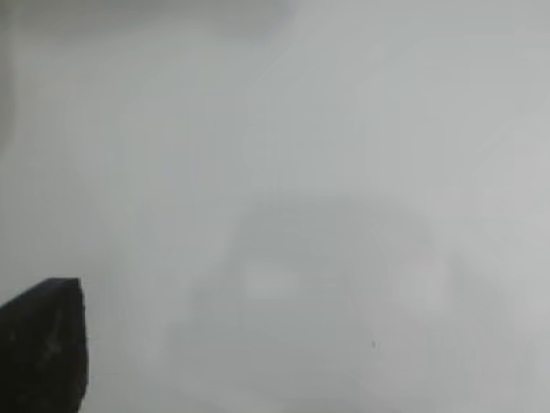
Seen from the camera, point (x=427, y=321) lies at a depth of 0.37 metres.
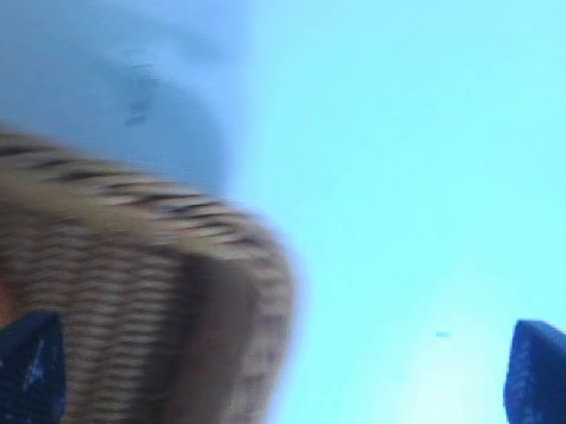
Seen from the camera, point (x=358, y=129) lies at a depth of 0.33 metres.
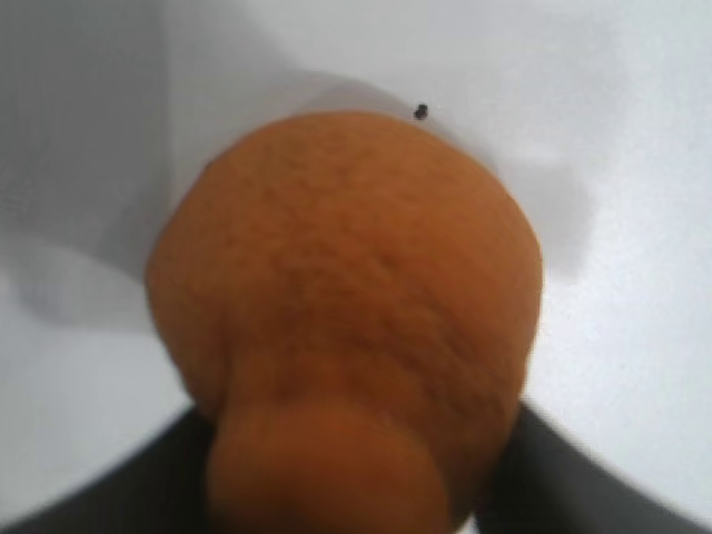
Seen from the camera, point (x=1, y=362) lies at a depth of 0.20 metres.
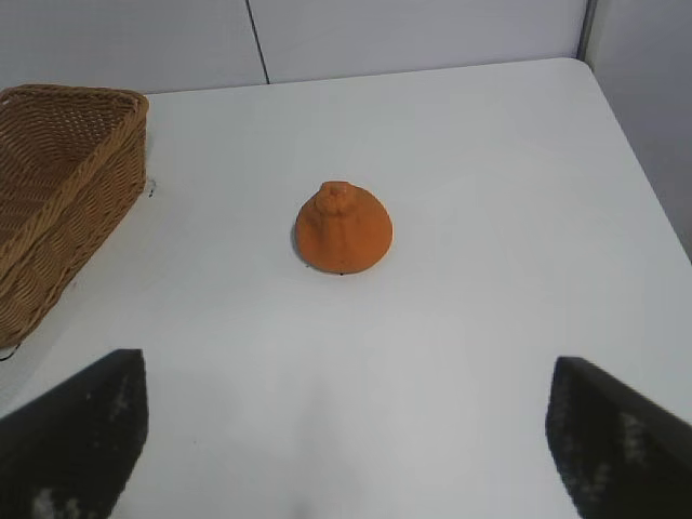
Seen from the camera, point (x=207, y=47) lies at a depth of 0.72 metres.
